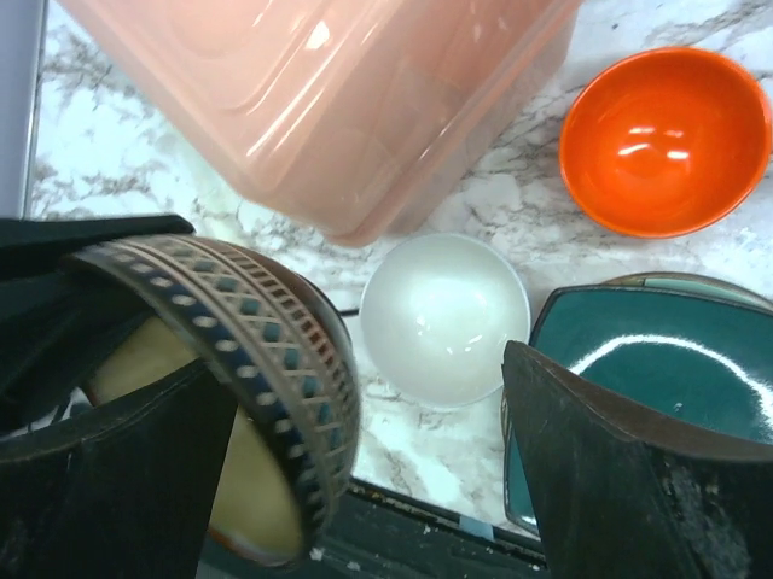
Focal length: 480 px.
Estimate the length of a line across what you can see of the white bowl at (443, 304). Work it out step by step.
Physical size ~ 11.6 cm
Edge pixels: (402, 392), (484, 244)
Apparent size = sqrt((484 - 402)**2 + (392 - 244)**2) = 169 px
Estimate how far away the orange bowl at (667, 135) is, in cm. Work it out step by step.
Physical size ~ 10.9 cm
Edge pixels: (665, 48), (665, 237)
Apparent size = 237 - 48 = 189 px
Depth = focal length * physical size / apparent size = 480 * 10.9 / 189 = 27.7 cm
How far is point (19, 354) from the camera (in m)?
0.13
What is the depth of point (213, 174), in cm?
46.0
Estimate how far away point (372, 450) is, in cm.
41.0
